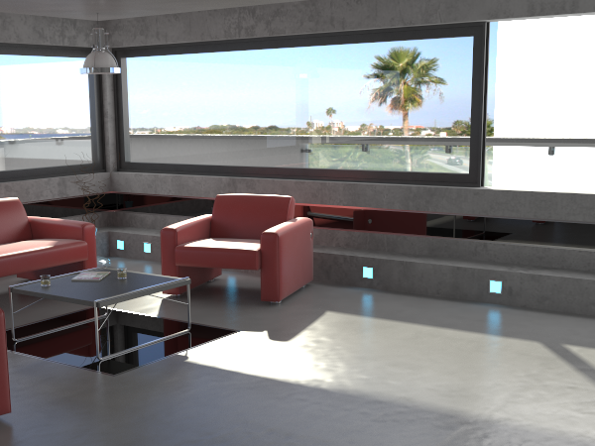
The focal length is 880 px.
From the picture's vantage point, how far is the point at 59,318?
7.34m

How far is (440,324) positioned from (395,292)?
1228 mm

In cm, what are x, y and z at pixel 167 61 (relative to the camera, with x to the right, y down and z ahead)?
(-153, -188, 1034)

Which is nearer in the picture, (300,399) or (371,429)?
(371,429)

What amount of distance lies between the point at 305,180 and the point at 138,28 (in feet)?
9.32

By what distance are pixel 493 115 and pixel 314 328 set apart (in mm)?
18568

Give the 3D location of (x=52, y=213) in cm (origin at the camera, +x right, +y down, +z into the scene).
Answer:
(-284, -11, 1004)

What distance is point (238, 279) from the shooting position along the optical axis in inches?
352

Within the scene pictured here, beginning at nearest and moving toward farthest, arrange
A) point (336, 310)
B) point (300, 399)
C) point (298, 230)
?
1. point (300, 399)
2. point (336, 310)
3. point (298, 230)

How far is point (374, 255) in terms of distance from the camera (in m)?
8.62

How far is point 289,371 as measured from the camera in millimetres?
5869

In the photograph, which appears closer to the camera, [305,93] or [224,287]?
[224,287]

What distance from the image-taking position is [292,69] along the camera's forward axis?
942 cm

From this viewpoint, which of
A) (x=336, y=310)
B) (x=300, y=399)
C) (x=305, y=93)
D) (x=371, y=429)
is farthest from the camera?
(x=305, y=93)

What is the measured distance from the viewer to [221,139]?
32.9 feet

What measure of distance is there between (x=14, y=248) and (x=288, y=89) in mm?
3394

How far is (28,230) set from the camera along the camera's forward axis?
866cm

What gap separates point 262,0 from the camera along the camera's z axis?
7694mm

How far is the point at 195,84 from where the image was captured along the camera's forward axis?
10.1m

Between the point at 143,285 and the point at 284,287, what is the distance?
5.30 ft

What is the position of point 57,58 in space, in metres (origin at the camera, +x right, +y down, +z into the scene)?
(-2.79, -1.90, 10.17)

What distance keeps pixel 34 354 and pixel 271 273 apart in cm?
230

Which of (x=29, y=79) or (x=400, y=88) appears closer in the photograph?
(x=400, y=88)
